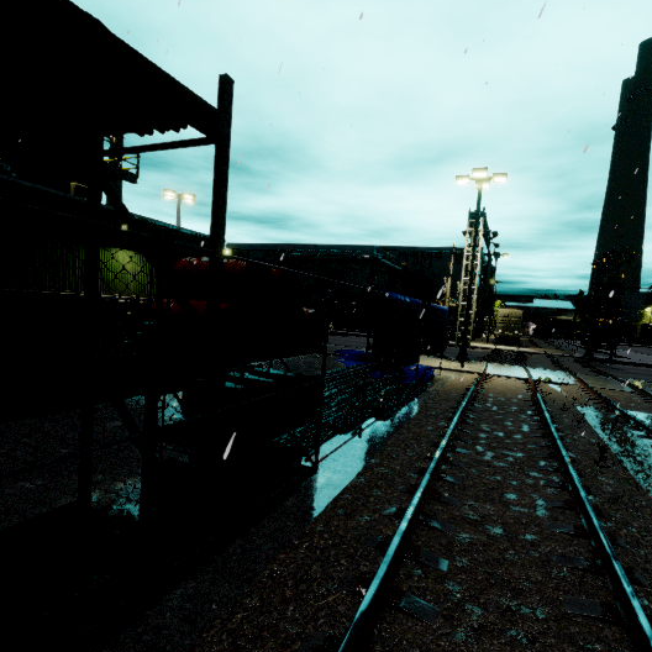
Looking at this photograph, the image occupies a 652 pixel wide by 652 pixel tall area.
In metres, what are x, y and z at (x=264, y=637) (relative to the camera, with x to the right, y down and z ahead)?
(-0.47, 2.44, 3.02)

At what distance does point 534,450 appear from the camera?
791 cm

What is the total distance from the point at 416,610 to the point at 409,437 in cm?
515

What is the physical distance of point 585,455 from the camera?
25.8 feet

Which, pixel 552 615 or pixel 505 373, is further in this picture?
pixel 505 373

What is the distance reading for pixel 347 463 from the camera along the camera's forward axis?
22.7 ft

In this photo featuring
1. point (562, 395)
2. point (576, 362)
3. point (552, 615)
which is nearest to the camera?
point (552, 615)

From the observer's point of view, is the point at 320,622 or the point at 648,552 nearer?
the point at 320,622

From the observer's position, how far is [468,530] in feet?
15.4

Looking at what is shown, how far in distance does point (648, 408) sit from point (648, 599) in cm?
1268

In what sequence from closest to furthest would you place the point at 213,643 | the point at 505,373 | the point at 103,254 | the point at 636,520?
the point at 213,643 → the point at 636,520 → the point at 103,254 → the point at 505,373

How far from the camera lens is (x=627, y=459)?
7993mm

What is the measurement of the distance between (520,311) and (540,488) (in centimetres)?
4144

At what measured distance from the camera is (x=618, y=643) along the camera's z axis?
10.2 ft

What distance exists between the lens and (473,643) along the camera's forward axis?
3027mm

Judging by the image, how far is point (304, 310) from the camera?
5996 millimetres

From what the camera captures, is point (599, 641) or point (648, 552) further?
point (648, 552)

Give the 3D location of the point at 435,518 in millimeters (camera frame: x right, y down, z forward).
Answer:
(1374, 2415, 4840)

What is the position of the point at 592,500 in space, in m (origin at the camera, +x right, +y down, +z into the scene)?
(3.96, 2.61, 5.70)

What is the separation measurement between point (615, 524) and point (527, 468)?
6.06ft

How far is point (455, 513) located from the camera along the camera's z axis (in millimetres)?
5092

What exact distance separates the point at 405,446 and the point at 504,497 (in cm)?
232

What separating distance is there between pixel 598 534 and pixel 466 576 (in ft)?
6.00
